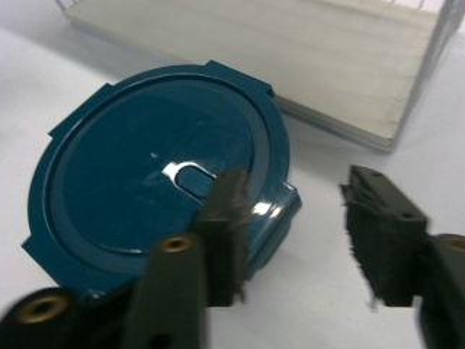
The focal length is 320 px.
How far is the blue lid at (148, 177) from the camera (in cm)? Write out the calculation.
True size: about 14.6 cm
Endpoints: (31, 190), (288, 163)
Size in the image = sqrt((288 - 31)^2 + (190 - 163)^2) = 258 px
Depth = focal length * true size / size in the image = 320 * 14.6 / 258 = 18.1 cm
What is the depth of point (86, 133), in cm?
19.4
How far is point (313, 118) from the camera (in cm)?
25.5
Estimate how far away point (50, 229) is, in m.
0.165
